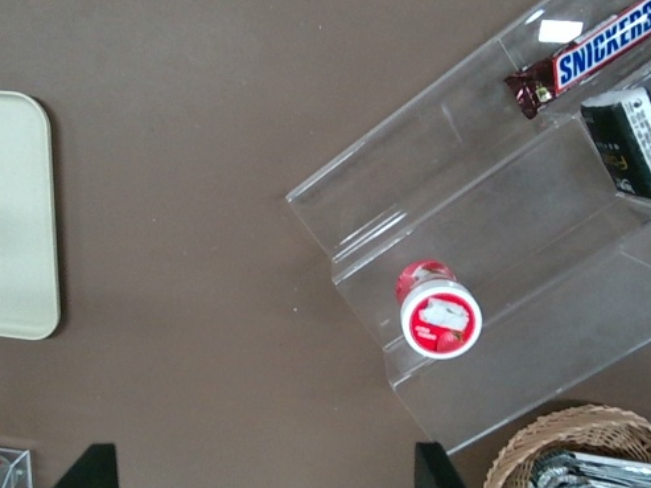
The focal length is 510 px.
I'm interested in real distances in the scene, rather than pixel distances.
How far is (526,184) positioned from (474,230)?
5.4 cm

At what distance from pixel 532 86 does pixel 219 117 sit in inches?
11.20

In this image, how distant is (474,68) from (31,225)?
478mm

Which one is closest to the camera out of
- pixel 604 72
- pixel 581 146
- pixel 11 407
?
pixel 581 146

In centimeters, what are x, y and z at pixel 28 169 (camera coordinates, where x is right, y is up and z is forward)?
(-31.2, 7.8, 52.1)

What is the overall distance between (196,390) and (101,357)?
4.56 inches

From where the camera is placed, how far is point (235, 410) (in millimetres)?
569

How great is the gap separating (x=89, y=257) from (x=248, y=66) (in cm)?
26.4

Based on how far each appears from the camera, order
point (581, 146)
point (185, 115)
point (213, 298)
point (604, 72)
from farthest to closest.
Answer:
point (213, 298) > point (185, 115) > point (604, 72) > point (581, 146)

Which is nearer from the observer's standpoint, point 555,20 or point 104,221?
point 555,20

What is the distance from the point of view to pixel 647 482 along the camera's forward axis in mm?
478

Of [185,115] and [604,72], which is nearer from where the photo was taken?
[604,72]

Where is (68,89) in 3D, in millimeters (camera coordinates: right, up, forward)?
(-259, 155, 504)

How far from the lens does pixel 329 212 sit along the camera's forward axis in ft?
1.694

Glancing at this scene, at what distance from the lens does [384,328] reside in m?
0.444

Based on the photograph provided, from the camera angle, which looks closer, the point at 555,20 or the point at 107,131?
the point at 555,20

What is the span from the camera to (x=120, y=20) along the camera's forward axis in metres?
0.489

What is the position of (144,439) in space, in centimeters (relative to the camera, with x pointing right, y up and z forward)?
(-21.6, -23.3, 58.4)

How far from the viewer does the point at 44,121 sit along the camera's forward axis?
50.6 centimetres

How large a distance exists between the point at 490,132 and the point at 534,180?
0.094m

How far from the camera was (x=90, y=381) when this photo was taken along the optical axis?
0.571m

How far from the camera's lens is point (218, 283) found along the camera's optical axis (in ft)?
1.766

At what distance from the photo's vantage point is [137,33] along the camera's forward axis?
0.490 m
